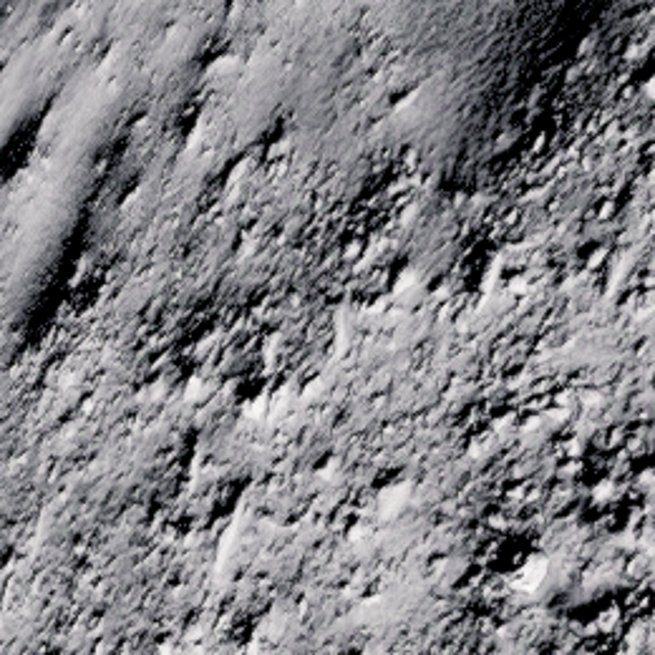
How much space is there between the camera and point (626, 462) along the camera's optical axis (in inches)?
57.3

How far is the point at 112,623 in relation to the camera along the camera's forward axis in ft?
8.18

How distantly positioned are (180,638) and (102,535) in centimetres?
49

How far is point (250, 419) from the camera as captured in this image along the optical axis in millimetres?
2236

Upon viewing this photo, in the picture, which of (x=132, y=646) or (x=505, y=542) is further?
(x=132, y=646)

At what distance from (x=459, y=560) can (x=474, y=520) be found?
0.27 ft

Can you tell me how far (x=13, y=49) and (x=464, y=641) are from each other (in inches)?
152

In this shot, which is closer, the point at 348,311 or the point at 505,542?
the point at 505,542

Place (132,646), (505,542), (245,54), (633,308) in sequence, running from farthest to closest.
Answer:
(245,54) > (132,646) > (505,542) > (633,308)

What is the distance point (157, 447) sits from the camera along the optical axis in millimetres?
2519

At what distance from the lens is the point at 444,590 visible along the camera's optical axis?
67.1 inches

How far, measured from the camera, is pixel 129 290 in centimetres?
284

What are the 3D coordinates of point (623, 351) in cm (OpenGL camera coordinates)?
(56, -4, -148)

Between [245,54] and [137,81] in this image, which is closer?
[245,54]

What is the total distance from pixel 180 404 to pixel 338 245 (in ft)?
2.32

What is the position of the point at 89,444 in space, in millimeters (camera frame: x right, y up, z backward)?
(-723, -332, -2798)

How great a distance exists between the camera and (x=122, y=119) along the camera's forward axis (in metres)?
3.19

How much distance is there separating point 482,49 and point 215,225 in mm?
1056

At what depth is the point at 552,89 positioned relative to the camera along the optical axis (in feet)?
5.54

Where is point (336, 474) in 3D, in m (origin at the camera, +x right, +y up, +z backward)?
(0.04, -0.32, -1.97)

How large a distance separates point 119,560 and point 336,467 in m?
0.87

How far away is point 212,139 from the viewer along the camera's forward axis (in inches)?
105

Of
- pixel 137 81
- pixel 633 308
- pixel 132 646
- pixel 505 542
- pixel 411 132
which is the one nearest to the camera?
pixel 633 308
